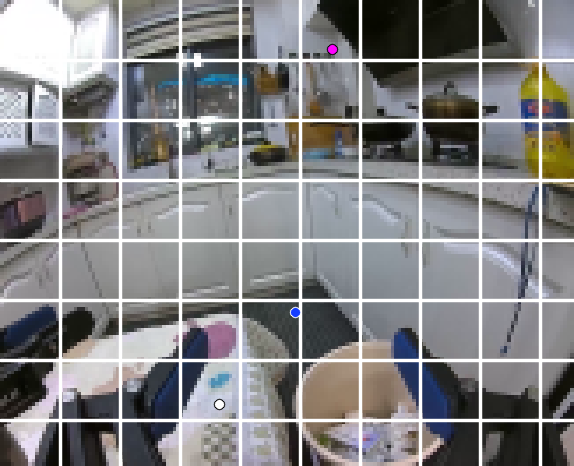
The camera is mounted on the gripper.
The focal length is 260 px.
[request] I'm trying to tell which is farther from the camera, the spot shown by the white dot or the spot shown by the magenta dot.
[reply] the spot shown by the magenta dot
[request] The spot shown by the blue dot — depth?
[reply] 133.9 cm
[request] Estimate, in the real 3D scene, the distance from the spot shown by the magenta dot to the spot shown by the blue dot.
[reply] 179.5 cm
